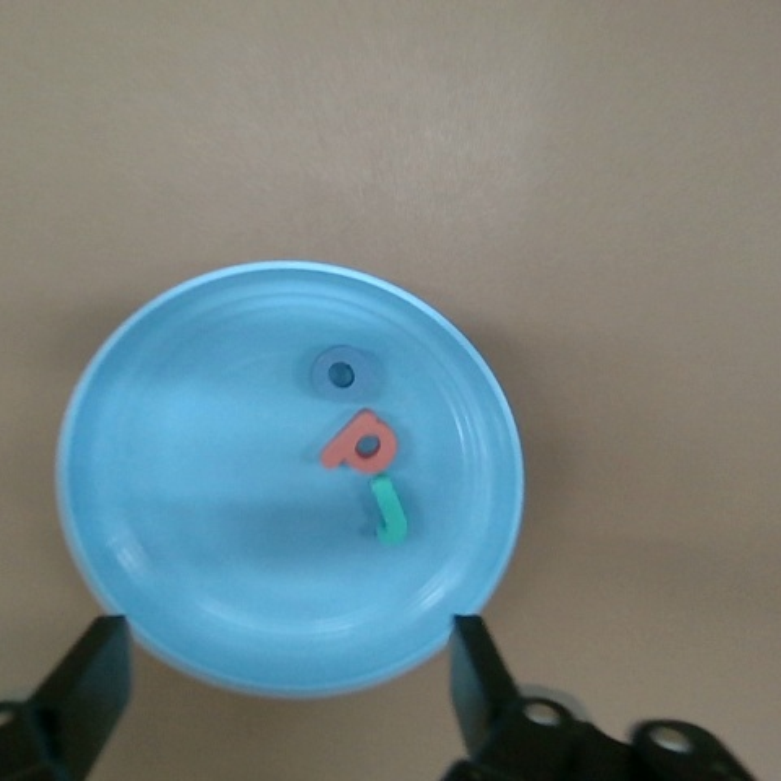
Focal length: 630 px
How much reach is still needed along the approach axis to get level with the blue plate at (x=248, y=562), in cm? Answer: 12.8 centimeters
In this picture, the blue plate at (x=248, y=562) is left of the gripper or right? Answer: left
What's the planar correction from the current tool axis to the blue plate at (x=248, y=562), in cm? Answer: 2.8 centimeters to the left and 2.6 centimeters down
